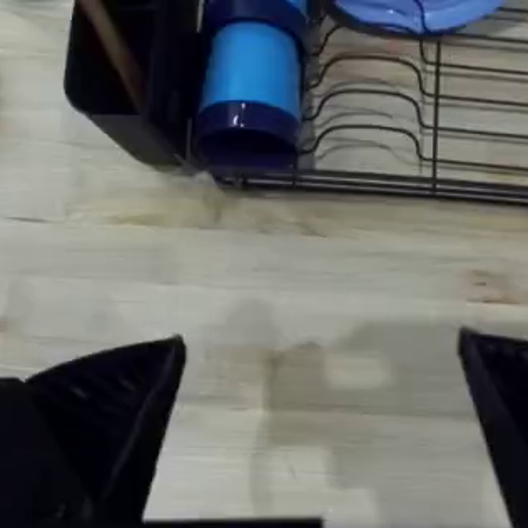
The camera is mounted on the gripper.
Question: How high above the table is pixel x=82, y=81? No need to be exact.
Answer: 115 millimeters

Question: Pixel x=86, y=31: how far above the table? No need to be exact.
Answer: 122 millimeters

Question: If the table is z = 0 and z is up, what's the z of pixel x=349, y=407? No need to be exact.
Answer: 0 millimeters

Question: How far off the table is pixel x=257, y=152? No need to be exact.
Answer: 46 millimeters

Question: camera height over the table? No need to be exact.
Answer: 475 millimeters

